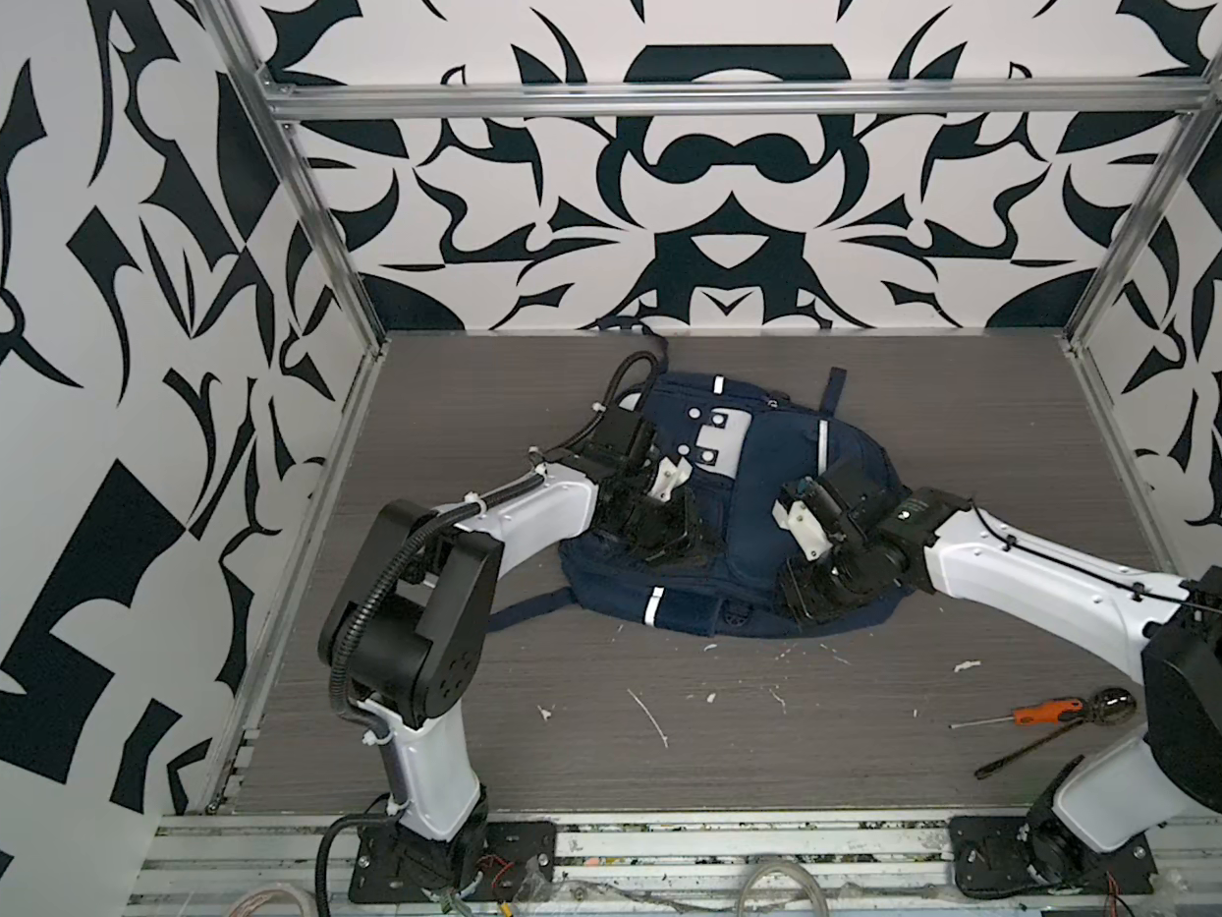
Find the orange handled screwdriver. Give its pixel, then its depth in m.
(1030, 716), 0.836 m
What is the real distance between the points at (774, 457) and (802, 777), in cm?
37.8
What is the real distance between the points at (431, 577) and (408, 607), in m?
0.036
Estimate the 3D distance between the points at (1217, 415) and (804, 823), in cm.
72.8
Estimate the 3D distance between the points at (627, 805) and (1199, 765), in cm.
54.9
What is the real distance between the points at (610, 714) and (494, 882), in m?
0.196
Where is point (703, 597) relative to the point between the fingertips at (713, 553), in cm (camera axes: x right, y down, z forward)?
-1.2, 5.0, -1.3
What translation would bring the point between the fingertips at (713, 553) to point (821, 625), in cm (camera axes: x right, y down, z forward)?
12.6, 7.7, -3.9
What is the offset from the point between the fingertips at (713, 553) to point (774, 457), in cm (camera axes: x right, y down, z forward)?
8.2, -11.4, 6.6
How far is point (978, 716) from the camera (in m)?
0.851
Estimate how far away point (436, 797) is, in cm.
60.5
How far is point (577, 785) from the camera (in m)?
0.815
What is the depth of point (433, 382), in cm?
121.7
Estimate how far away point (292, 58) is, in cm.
93.6
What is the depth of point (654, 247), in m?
1.166
